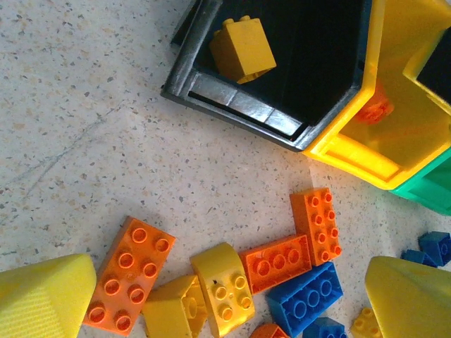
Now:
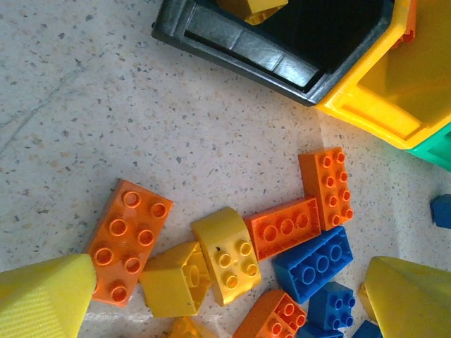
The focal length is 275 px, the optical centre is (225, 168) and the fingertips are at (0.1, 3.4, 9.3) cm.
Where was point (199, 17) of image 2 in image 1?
[201, 82]
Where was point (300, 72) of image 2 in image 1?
[288, 124]
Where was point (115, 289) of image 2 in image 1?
[120, 318]
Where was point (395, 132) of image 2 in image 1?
[377, 175]
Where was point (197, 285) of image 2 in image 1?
[195, 316]
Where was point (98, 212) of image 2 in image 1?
[107, 246]
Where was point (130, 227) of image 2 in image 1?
[136, 261]
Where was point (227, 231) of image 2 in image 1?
[223, 265]
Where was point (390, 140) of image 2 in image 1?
[373, 181]
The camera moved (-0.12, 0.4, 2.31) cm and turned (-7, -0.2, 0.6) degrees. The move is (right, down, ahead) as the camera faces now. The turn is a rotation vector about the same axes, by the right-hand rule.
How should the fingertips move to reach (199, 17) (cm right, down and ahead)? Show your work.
Match in image 1: (201, 82)
Lens distortion: small
Corrected for the turn = (201, 82) rotated by (7, 0.2, -0.6) degrees = (200, 44)
Parallax in y = 44 - 17 = 27 px
Pixels from centre = 44 - 168 = -124 px
Depth = (focal length * move down - pixels from centre * move ahead) / parallax = (275 * 0.4 - (-124) * 2.31) / 27 = (110 - (-286.44)) / 27 = 396.44 / 27 = 14.7 cm
Right of the camera = (x - centre x) * depth / focal length = (199 - 225) * 14.7 / 275 = -1.4 cm
Down from the camera = (y - centre y) * depth / focal length = (17 - 168) * 14.7 / 275 = -8.1 cm
From the fingertips = (right, down, depth) - fingertips = (-1.4, -8.1, 14.7) - (0.1, 3.4, 9.3) = (-1.5, -11.5, 5.4) cm
Would the fingertips close on that exact spot? no
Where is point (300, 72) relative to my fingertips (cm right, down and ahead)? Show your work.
Match in image 1: (288, 124)
Lens distortion: small
Corrected for the turn = (288, 124) rotated by (7, 0.2, -0.6) degrees = (290, 88)
Parallax in y = 88 - 72 = 16 px
Pixels from centre = 88 - 168 = -80 px
Depth = (focal length * move down - pixels from centre * move ahead) / parallax = (275 * 0.4 - (-80) * 2.31) / 16 = (110 - (-184.8)) / 16 = 294.8 / 16 = 18.4 cm
Right of the camera = (x - centre x) * depth / focal length = (300 - 225) * 18.4 / 275 = 5.0 cm
Down from the camera = (y - centre y) * depth / focal length = (72 - 168) * 18.4 / 275 = -6.4 cm
From the fingertips = (right, down, depth) - fingertips = (5.0, -6.4, 18.4) - (0.1, 3.4, 9.3) = (4.9, -9.8, 9.1) cm
Would the fingertips close on that exact spot? no
